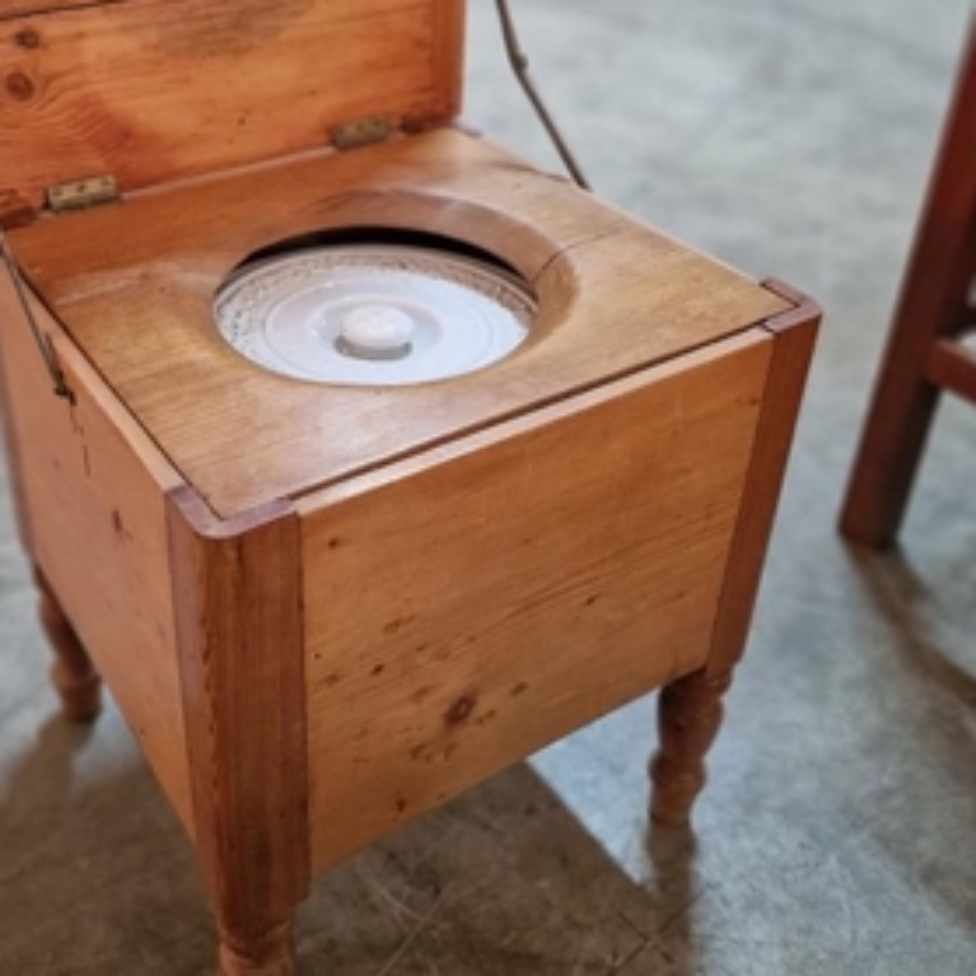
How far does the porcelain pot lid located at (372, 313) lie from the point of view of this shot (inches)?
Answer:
44.8 in
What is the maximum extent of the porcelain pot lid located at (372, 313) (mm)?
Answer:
209 mm
